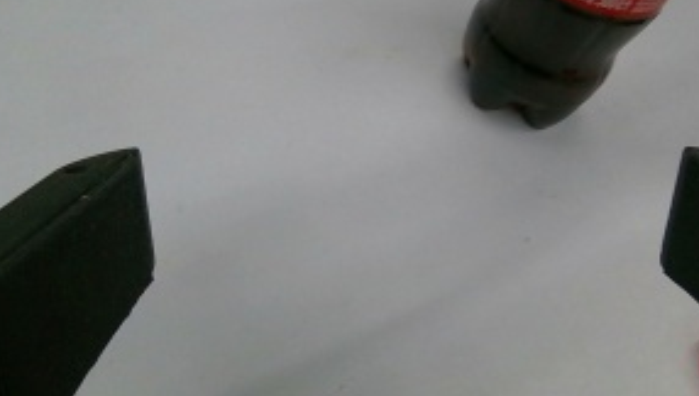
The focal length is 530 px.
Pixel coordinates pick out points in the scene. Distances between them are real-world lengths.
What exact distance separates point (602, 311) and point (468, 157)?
7.6 cm

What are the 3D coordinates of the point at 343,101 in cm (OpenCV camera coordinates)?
(-0.2, -4.0, 21.9)

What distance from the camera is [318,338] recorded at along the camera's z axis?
168 mm

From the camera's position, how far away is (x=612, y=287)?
7.66 inches

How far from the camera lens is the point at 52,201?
0.073 metres

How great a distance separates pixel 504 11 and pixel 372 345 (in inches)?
5.11

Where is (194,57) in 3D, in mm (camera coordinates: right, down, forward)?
(-64, -58, 218)

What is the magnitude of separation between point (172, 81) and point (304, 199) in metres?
0.073

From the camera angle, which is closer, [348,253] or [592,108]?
[348,253]

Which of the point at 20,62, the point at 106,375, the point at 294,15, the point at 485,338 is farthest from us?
the point at 294,15

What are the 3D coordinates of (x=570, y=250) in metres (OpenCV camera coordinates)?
(0.084, 0.020, 0.200)

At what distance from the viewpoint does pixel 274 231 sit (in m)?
0.184

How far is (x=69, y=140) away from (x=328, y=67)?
0.104 metres

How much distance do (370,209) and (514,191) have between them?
60 millimetres

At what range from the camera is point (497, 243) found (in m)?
0.196

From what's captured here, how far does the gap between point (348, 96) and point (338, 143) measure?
25mm

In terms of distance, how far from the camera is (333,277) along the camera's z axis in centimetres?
17.9

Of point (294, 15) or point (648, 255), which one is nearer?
point (648, 255)

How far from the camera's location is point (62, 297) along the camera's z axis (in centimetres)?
7.0

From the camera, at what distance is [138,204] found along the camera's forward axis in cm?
8.6

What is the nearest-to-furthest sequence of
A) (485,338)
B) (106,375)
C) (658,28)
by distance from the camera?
(106,375) → (485,338) → (658,28)

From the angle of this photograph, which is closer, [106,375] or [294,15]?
[106,375]

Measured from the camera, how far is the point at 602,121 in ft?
0.787
